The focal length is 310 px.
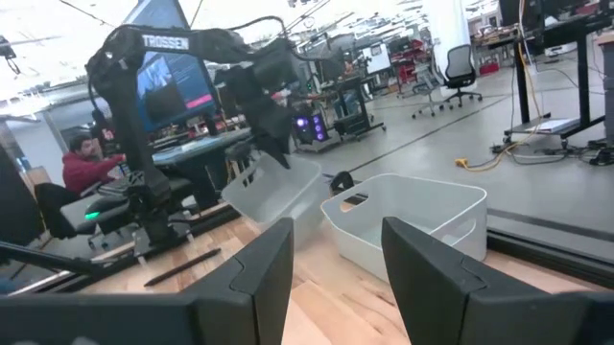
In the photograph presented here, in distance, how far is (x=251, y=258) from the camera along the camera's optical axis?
0.241 feet

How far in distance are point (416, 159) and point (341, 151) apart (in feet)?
4.969

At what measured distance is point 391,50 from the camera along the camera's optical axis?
531.6 cm

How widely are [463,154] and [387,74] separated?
2753mm

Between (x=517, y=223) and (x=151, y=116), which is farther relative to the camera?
(x=517, y=223)

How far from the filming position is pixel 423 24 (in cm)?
520.4

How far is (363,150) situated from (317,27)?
2234 mm

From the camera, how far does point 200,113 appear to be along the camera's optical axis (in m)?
1.107

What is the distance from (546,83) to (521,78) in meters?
1.553

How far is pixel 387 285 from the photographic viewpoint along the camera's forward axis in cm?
37.9

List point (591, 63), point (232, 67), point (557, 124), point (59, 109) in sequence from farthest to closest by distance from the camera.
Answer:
point (59, 109), point (557, 124), point (591, 63), point (232, 67)

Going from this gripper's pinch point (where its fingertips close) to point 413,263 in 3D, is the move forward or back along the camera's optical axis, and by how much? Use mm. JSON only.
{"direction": "back", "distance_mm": 29}

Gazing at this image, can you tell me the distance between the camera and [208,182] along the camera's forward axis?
1144 millimetres

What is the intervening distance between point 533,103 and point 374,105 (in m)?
2.667

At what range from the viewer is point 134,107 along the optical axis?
63.1cm

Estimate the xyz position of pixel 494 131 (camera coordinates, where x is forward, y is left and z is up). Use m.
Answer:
(3.636, -2.192, 0.501)

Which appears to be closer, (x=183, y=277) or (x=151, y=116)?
(x=183, y=277)

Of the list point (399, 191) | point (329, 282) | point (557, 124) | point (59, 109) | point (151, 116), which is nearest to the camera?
point (329, 282)

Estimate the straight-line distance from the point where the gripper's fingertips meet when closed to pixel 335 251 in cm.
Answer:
39.3

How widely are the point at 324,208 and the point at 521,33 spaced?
3.277 meters

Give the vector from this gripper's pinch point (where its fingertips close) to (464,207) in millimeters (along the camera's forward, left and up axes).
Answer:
(282, -187, -24)

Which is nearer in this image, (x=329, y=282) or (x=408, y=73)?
(x=329, y=282)

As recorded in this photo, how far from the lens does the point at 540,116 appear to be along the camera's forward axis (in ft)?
10.957

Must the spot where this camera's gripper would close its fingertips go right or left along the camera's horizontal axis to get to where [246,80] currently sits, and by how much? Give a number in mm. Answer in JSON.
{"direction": "left", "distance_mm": 118}

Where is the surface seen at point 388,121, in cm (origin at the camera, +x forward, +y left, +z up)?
(580.9, -148.7, 99.2)

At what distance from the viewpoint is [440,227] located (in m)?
0.316

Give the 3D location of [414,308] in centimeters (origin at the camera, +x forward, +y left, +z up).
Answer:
(8.1, -2.8, -3.5)
